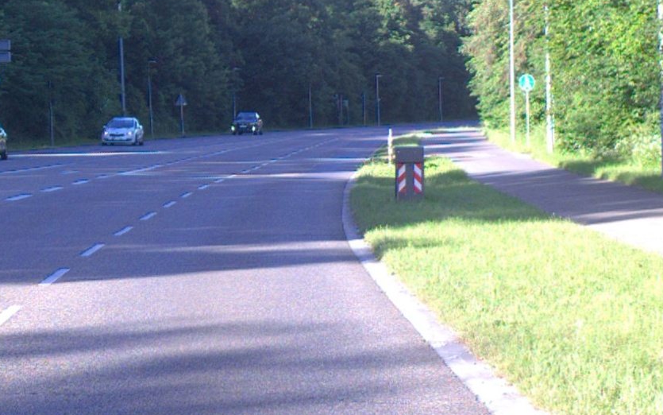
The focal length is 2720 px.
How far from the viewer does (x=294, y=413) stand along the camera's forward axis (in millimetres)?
15046

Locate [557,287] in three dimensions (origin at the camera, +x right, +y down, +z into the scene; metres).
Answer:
(2.06, 0.72, 24.94)

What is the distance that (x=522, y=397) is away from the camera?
52.9ft

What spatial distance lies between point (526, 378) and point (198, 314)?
580cm

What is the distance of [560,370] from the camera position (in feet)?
53.8

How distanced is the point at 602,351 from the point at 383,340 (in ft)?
6.43

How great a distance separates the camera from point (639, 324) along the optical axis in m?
20.7

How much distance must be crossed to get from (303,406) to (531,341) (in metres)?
3.88

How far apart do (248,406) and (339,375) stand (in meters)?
1.96

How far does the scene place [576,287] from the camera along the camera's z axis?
25136 millimetres

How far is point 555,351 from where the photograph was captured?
726 inches

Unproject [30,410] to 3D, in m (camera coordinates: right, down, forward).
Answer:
(-1.65, 1.11, 14.86)

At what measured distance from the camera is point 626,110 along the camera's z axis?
69443 mm

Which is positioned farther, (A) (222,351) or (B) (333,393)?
(A) (222,351)

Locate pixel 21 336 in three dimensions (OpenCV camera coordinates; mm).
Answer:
(-2272, 937, 19830)

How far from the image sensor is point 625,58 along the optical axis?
67777 millimetres

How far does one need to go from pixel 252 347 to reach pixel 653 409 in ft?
17.0

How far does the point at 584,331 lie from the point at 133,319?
12.7ft

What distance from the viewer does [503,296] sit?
24.0 m
